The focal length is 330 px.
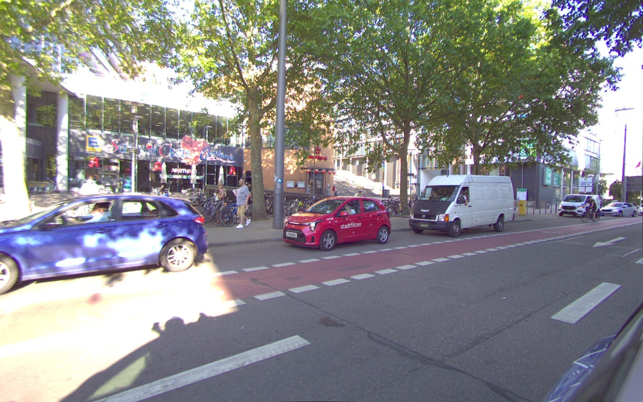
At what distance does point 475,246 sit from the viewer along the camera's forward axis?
10081 millimetres

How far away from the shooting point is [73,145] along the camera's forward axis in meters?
33.0

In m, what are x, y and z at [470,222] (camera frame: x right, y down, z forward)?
(6.24, 1.02, 13.56)

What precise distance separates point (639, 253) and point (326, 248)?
28.7ft

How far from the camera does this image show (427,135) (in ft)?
87.9

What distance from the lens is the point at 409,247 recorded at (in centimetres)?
959

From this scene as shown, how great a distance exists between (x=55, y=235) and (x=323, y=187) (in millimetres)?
39722

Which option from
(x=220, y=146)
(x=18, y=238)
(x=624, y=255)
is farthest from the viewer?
(x=220, y=146)

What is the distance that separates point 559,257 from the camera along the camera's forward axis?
8.34m

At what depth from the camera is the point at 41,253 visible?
511cm

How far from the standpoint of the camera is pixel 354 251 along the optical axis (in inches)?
347

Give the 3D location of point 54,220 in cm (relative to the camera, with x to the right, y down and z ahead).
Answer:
(-459, 39, 581)

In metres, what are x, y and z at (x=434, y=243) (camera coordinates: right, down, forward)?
(3.73, 1.41, 10.60)

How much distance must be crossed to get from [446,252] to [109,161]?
120 feet

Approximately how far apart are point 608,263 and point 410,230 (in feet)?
24.2

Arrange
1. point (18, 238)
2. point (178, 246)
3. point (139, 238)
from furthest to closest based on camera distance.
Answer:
point (178, 246) → point (139, 238) → point (18, 238)

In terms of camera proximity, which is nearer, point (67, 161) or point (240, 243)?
point (240, 243)

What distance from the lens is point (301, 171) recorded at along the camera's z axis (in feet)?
140

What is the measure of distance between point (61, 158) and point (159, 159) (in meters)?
8.97

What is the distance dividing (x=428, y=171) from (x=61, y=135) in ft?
209

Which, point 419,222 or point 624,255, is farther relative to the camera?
point 419,222

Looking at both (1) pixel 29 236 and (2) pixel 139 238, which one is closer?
(1) pixel 29 236

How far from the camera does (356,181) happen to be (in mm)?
69635
